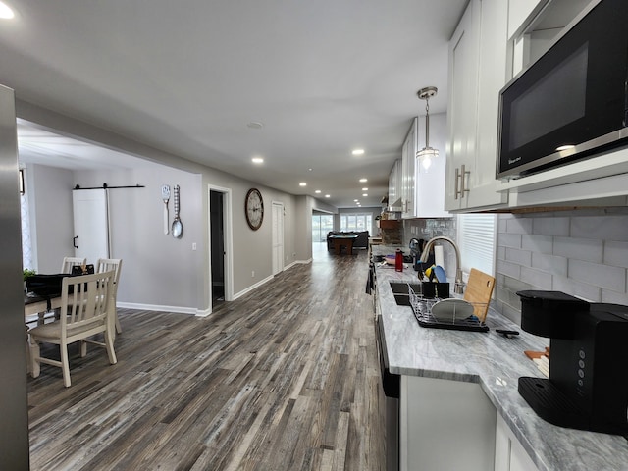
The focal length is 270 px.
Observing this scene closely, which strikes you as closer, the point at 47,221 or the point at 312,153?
the point at 312,153

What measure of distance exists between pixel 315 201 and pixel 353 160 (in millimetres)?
6697

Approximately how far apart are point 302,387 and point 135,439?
124 centimetres

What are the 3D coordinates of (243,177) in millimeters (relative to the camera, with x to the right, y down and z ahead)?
(-1412, -1175, 5520)

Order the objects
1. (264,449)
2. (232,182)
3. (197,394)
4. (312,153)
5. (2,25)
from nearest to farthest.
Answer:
(2,25), (264,449), (197,394), (312,153), (232,182)

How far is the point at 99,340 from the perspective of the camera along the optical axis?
3.52 meters

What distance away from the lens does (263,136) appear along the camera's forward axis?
2961 millimetres

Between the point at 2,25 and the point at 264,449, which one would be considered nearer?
the point at 2,25

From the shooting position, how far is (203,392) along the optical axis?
2.34 m

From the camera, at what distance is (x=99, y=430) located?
194cm

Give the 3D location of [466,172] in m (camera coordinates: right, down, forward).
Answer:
(0.70, -0.29, 1.26)

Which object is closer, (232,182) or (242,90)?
(242,90)

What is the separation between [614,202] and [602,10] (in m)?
0.52

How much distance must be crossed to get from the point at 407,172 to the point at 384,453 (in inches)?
96.0

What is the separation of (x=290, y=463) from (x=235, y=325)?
249 centimetres

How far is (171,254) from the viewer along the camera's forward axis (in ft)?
14.9

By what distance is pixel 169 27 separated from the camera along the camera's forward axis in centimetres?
130

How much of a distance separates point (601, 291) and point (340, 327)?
306 centimetres

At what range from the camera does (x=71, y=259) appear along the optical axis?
12.6 ft

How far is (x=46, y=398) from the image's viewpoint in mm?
2303

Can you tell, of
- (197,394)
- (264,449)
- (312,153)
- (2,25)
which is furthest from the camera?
(312,153)

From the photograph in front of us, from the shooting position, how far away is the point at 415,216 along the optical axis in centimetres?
244

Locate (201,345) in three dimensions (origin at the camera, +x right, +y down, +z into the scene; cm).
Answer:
(-134, 132, 327)
